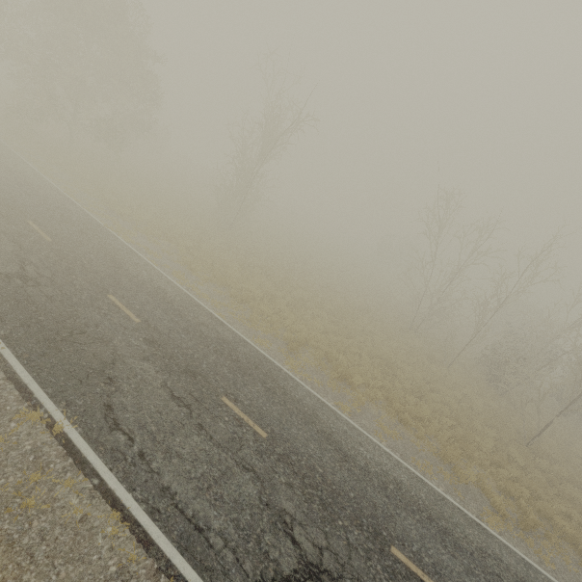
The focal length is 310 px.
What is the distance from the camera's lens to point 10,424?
249 inches

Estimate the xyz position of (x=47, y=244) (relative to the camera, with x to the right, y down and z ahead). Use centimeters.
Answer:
(-977, -187, 1225)

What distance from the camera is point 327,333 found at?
18.2 m

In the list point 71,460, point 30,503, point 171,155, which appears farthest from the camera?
point 171,155

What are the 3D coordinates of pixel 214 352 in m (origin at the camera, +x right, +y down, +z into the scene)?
(-2.81, 2.25, 11.22)

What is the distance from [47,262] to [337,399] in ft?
40.4

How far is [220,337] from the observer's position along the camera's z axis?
40.2 feet

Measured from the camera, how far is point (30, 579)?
4.63 m

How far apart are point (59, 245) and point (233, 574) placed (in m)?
13.1

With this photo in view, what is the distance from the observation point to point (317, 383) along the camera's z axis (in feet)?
42.8

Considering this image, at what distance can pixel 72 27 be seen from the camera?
2414cm

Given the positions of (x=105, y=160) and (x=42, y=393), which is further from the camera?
(x=105, y=160)

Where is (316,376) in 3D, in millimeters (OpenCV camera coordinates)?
(1116, 3765, 13547)

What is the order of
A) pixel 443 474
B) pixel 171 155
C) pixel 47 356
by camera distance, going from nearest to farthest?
pixel 47 356, pixel 443 474, pixel 171 155

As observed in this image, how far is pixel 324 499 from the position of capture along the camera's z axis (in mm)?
7952

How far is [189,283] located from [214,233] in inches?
388

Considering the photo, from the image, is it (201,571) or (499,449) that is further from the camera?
(499,449)

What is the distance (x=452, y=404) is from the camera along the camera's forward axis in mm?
17017

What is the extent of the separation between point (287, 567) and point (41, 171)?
24.1 meters

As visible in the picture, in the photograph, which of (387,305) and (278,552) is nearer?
(278,552)
